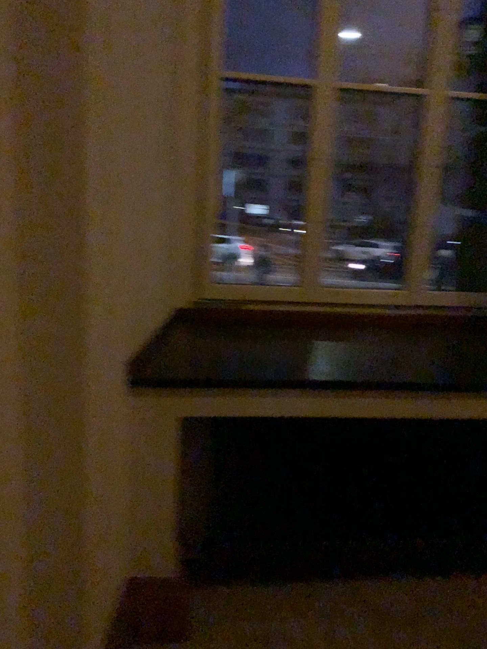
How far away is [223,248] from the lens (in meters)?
2.64

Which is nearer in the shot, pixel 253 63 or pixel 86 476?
pixel 86 476

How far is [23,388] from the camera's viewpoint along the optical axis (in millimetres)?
1168

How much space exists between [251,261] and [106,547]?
1.49 meters

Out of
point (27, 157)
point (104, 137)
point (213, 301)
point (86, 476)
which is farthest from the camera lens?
point (213, 301)

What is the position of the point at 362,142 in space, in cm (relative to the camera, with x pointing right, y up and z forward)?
(59, 87, 266)

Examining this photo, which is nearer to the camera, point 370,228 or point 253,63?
point 253,63

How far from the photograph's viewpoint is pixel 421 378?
6.18 feet

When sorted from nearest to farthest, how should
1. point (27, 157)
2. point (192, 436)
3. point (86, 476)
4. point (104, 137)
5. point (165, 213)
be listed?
point (27, 157)
point (104, 137)
point (86, 476)
point (192, 436)
point (165, 213)

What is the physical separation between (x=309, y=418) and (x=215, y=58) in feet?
5.51

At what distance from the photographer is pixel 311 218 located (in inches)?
104

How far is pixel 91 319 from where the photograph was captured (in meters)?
1.38

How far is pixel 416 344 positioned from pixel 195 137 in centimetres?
137

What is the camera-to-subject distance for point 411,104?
8.61 ft

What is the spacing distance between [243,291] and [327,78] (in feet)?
3.57

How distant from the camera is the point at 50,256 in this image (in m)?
1.17

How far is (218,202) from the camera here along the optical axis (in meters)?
2.60

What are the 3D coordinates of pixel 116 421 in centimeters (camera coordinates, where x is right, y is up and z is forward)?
(-39, -32, 166)

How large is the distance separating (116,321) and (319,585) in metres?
1.32

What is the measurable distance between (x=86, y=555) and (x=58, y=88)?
1178 millimetres

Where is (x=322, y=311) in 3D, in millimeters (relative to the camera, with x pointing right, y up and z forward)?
(404, 28, 2732)

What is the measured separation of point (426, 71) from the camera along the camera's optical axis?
2.59 meters

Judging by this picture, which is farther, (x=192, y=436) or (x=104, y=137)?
(x=192, y=436)
